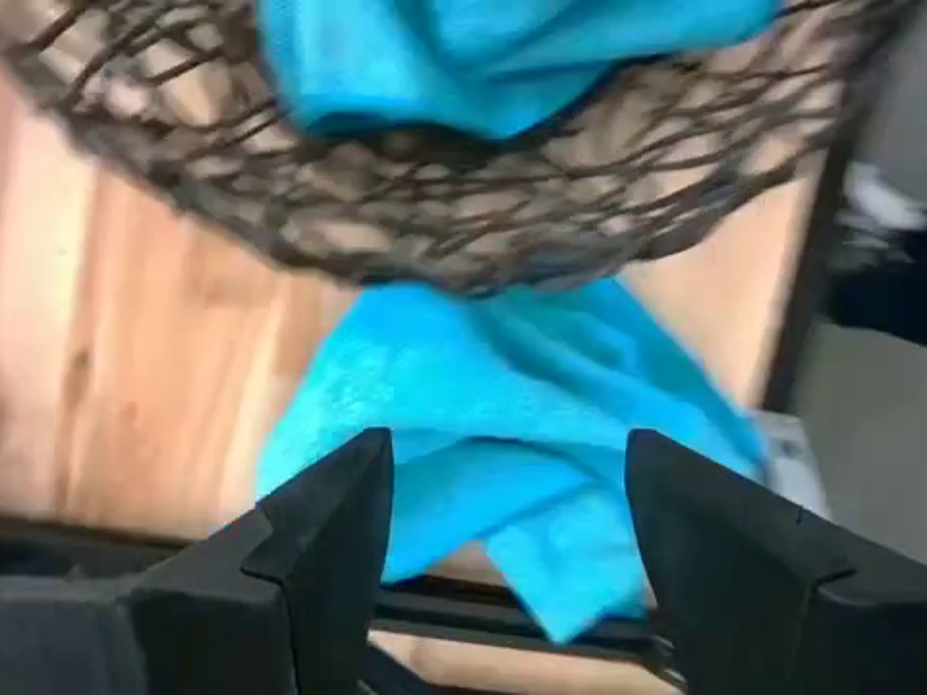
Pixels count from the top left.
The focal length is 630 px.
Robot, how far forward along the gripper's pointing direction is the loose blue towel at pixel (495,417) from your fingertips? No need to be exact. 12cm
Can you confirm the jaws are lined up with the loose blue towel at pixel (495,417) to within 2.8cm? no
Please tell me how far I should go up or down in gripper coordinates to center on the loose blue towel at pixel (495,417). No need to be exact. down by 5cm
